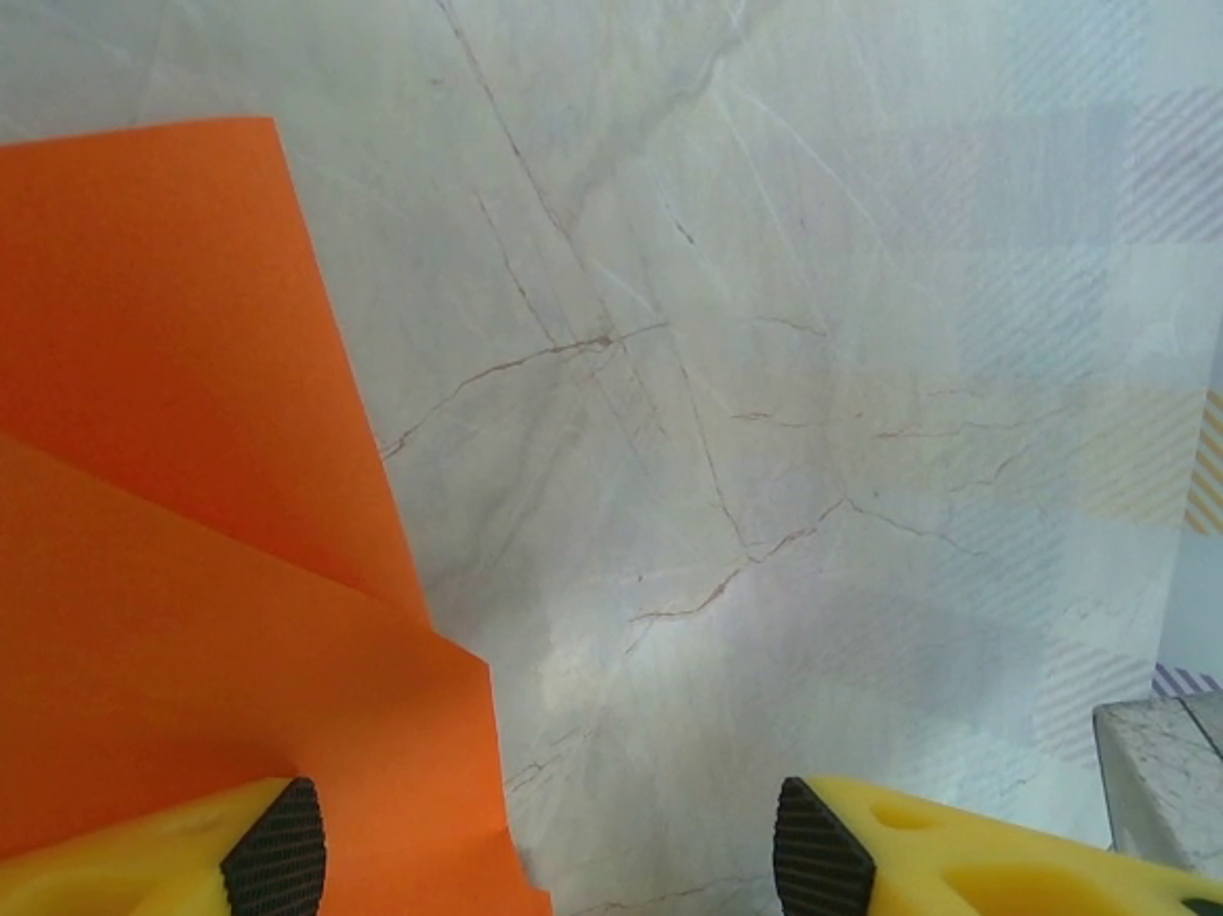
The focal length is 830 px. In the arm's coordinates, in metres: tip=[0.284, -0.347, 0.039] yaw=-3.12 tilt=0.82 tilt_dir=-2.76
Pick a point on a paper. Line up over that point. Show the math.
Paper: at (152, 599)
Where the gripper would land: (449, 766)
Gap right in the image ≈ -0.033 m
Gap up in the image ≈ 0.029 m
Image right, in the arm's axes = (cos(yaw), sin(yaw)) = (cos(-3.12), sin(-3.12)) = (-1.000, -0.022)
Image up, in the arm's axes = (-sin(yaw), cos(yaw)) = (0.022, -1.000)
Move = gap right * image right + gap up * image up = -0.033 * (-1.000, -0.022) + 0.029 * (0.022, -1.000) = (0.034, -0.028) m
Goal = tip + move = (0.284, -0.347) + (0.034, -0.028) = (0.318, -0.375) m
Length of the move = sqrt(0.034^2 + (-0.028)^2) = 0.044 m
Lined up before the move (within 0.02 m)? 0.044 >= 0.02, so no
